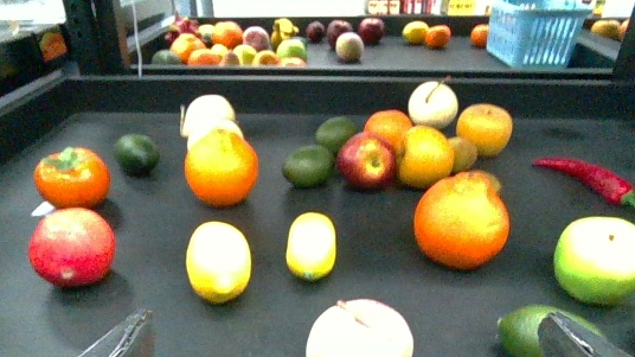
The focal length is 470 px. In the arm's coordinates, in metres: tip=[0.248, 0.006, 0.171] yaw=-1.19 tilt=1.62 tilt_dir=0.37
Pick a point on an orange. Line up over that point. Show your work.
Orange: pixel (461, 222)
Spot straight below the gripper: below the picture
Gap right in the picture ~ 0.150 m
Gap up in the picture ~ 0.357 m
Picture right, in the arm's axes = (cos(yaw), sin(yaw)) = (cos(-1.19), sin(-1.19)) = (0.372, -0.928)
Picture up, in the arm's axes = (-sin(yaw), cos(yaw)) = (0.928, 0.372)
Move = gap right * picture right + gap up * picture up = 0.150 * (0.372, -0.928) + 0.357 * (0.928, 0.372) = (0.387, -0.006) m
Goal = tip + move = (0.248, 0.006) + (0.387, -0.006) = (0.635, 0.000) m
Distance to move = sqrt(0.387**2 + (-0.006)**2) = 0.387 m
Lined up before moving (within 0.02 m)? 0.387 >= 0.02, so no
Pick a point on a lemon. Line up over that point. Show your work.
Lemon: pixel (218, 255)
Spot straight below the gripper: below the picture
Gap right in the picture ~ -0.097 m
Gap up in the picture ~ 0.316 m
Picture right, in the arm's axes = (cos(yaw), sin(yaw)) = (cos(-1.19), sin(-1.19)) = (0.372, -0.928)
Picture up, in the arm's axes = (-sin(yaw), cos(yaw)) = (0.928, 0.372)
Move = gap right * picture right + gap up * picture up = -0.097 * (0.372, -0.928) + 0.316 * (0.928, 0.372) = (0.257, 0.208) m
Goal = tip + move = (0.248, 0.006) + (0.257, 0.208) = (0.505, 0.214) m
Distance to move = sqrt(0.257**2 + 0.208**2) = 0.331 m
Lined up before moving (within 0.02 m)? 0.331 >= 0.02, so no
